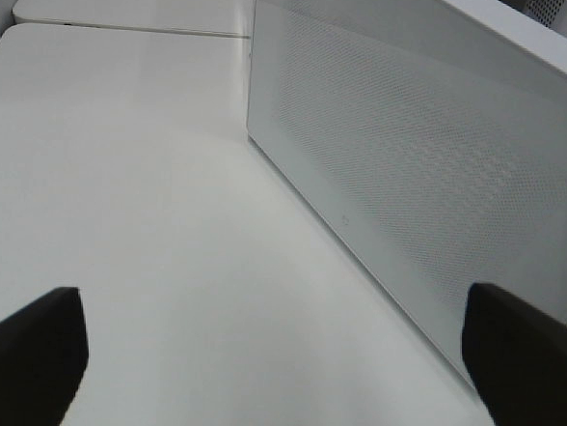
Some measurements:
Pixel 223,344 is it farther from camera than the microwave door located at 424,158?
=> Yes
Which is nearer to the camera, would you say: pixel 124,81 or pixel 192,211?
=> pixel 192,211
how far away is pixel 385,146 from the camera in this shot
Measure in cm. Leave out the unit.
=> 34.0
Say how far pixel 385,146 is from the microwave door located at 424,158. Measure in cm. Leave out the unit.
=> 3.6
How far from the camera would you say pixel 364,307 is? Measure in cm. Leave out the unit.
=> 39.8
